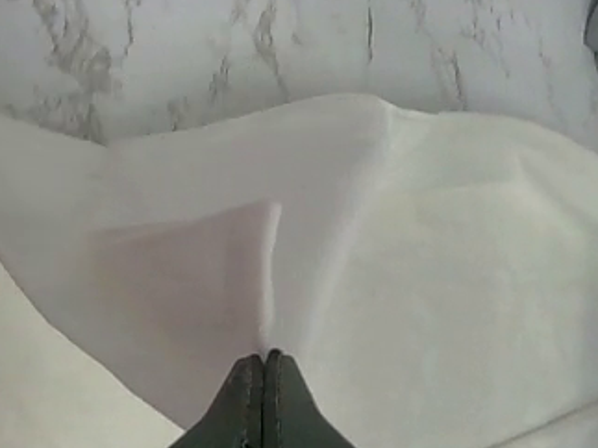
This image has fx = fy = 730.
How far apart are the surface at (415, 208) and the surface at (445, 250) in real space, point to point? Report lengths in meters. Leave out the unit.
0.038
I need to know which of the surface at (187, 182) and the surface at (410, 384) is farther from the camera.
surface at (410, 384)
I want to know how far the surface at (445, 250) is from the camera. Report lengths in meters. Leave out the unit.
0.462
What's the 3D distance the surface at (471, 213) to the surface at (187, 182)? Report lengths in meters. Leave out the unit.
0.223
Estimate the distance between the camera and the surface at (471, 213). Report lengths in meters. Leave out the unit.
0.478
